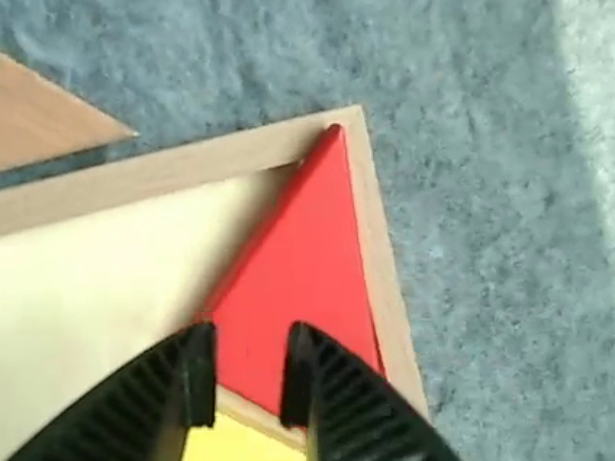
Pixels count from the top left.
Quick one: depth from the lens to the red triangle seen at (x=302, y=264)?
Approximately 15.9 cm.
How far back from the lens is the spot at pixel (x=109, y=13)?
Approximately 15.0 cm.
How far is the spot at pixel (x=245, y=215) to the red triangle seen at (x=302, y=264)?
Approximately 1.9 cm.
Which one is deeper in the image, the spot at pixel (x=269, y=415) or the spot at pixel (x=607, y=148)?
The spot at pixel (x=607, y=148).
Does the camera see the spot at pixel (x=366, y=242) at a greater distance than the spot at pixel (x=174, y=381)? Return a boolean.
True
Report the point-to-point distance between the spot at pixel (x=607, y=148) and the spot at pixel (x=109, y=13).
Approximately 14.5 cm.
